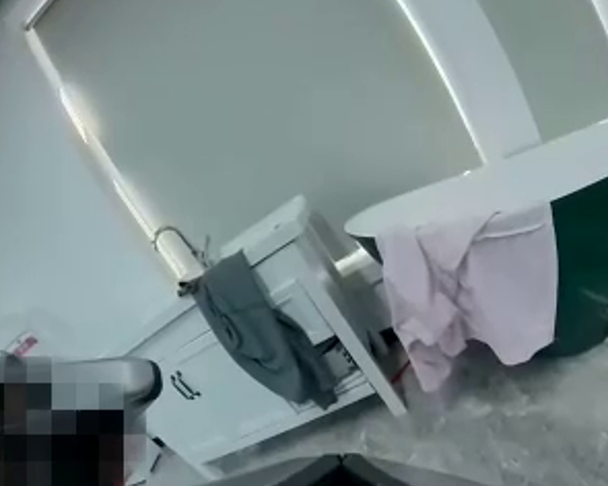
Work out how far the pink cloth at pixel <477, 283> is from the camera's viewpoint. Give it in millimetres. 557
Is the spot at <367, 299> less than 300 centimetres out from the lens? yes
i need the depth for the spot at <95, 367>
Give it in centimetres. 15.0
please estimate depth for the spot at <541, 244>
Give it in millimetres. 525
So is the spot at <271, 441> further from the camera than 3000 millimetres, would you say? no
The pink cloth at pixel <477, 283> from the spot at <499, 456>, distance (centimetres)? 51.6
